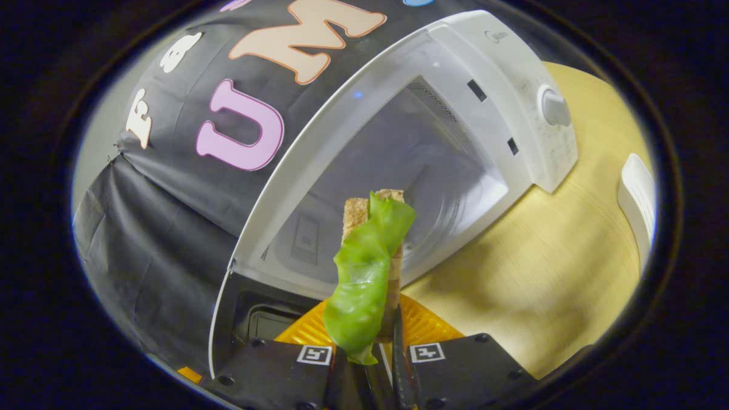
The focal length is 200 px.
Along the viewing direction, how far away is the surface at (495, 268), in mm? Number only.

201

For this image, determine the depth of the surface at (254, 91). In mm, please. Number only.

381

Is the surface at (527, 192) further back in the scene than the surface at (334, 122)? (Y/N)

Y.

what depth is the surface at (396, 89) at
In mm, please. Number only.

110

